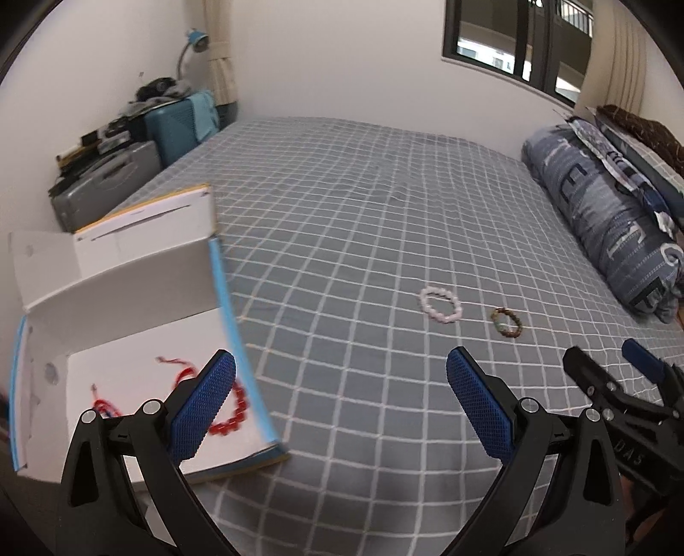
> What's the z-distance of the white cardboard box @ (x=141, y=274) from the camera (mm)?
It's roughly 248 mm from the lens.
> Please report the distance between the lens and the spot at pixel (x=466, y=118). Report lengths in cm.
The camera is 89.9 cm from the spot at pixel (x=466, y=118).
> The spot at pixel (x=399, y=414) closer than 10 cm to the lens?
No
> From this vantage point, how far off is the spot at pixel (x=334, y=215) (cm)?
Looks like 56.1 cm.
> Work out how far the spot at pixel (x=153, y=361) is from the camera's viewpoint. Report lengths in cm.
It's 27.2 cm away.
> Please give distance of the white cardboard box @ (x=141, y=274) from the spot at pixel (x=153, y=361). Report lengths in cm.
11.8 cm
